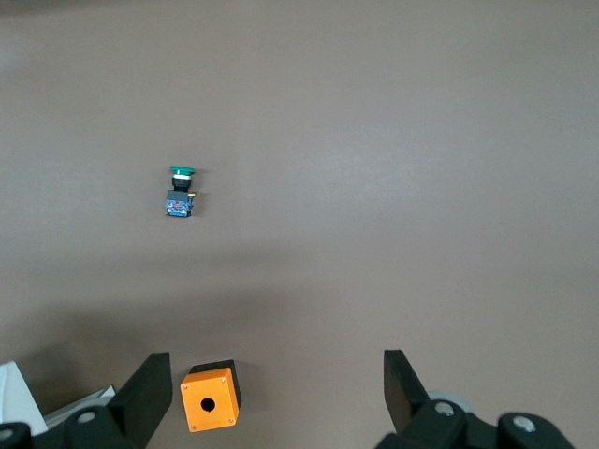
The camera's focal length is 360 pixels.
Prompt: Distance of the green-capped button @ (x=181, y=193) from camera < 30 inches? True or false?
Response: True.

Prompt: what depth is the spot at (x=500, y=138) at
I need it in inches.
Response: 23.0 inches.

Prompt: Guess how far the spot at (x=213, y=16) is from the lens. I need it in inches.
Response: 22.5 inches.

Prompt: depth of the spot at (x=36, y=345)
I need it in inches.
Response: 23.8 inches.

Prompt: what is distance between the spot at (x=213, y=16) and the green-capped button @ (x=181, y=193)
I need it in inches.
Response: 11.3 inches.

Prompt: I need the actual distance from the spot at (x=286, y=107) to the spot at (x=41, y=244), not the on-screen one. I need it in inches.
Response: 18.3 inches.

